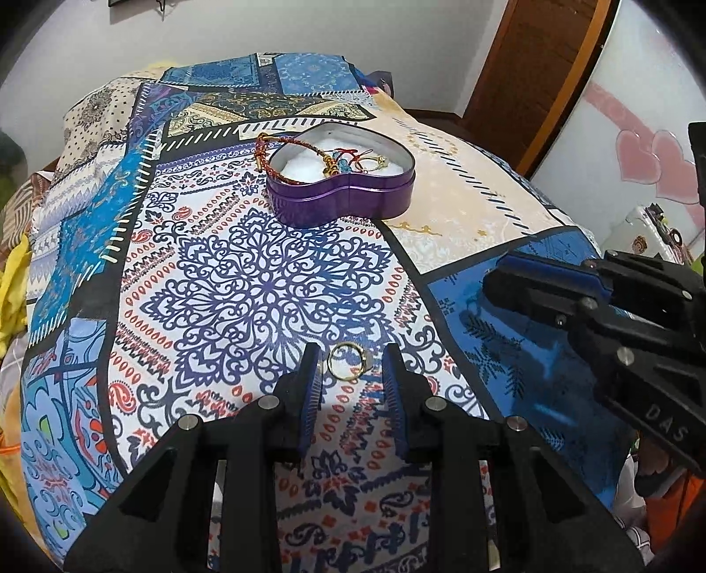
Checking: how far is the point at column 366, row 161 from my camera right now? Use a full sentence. The distance between the lens and the point at column 366, row 161 is 189 millimetres.
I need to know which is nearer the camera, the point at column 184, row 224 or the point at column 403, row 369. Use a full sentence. For the point at column 184, row 224 versus the point at column 403, row 369, closer to the camera is the point at column 403, row 369.
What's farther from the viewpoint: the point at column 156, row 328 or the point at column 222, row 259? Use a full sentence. Checking the point at column 156, row 328 against the point at column 222, row 259, the farther from the camera turns out to be the point at column 222, row 259.
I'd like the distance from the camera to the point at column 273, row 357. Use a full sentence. Along the camera's viewing axis, the point at column 273, row 357 is 117 millimetres out.
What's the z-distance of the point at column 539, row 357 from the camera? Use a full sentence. The camera's distance to the point at column 539, row 357 comes out to 123 millimetres.
